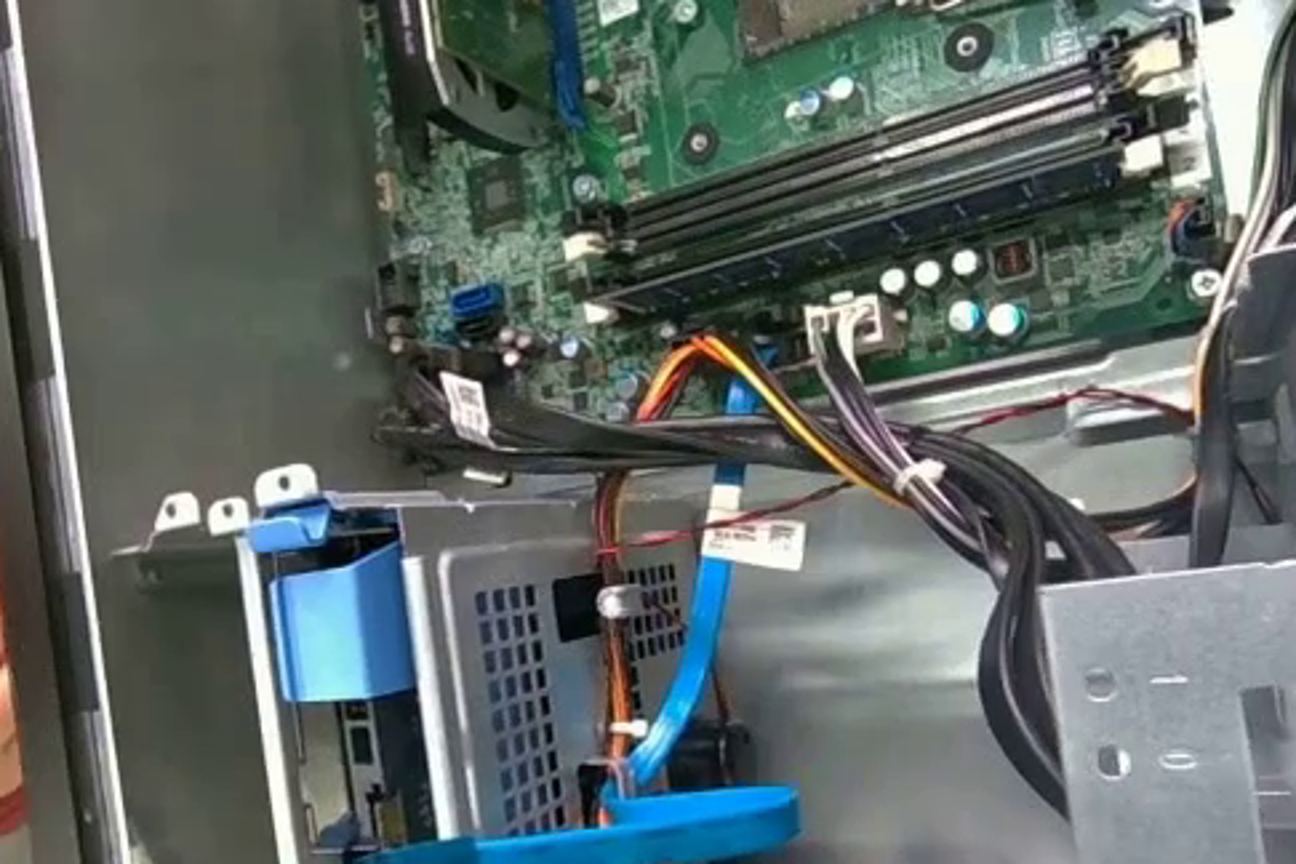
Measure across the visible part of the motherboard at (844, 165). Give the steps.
Real size ≈ 25.4 cm
Endpoints: (377, 165), (1212, 165)
Apparent size = 1212 − 377 = 835 px
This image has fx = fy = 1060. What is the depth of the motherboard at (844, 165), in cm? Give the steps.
Distance from the camera = focal length × real size ÷ apparent size = 1060 × 25.4 ÷ 835 = 32.2 cm
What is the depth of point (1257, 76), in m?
0.244
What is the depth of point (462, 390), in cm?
27.2
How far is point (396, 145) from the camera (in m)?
0.369
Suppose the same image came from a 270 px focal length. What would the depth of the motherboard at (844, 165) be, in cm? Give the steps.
Distance from the camera = focal length × real size ÷ apparent size = 270 × 25.4 ÷ 835 = 8.2 cm
